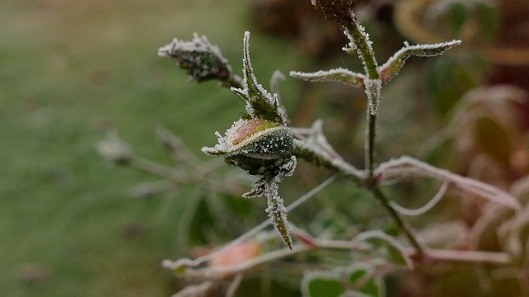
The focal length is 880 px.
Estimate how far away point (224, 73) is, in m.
0.204
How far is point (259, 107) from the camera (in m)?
0.172
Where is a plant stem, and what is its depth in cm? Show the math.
Position in the image: (370, 143)
Edge pixels: (368, 106), (369, 177)
Size in the image = sqrt((369 - 368)^2 + (177 - 106)^2) = 71 px
Real size: about 1.6 cm
Distance = focal length * real size / size in the image = 880 * 1.6 / 71 = 19.8 cm
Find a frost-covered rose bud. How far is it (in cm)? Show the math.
Position in the image: (259, 144)
Edge pixels: (245, 34), (289, 247)
Size in the image = sqrt((289 - 245)^2 + (247 - 34)^2) = 217 px
Real size: about 4.2 cm
Distance = focal length * real size / size in the image = 880 * 4.2 / 217 = 17.0 cm
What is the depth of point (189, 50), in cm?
19.8
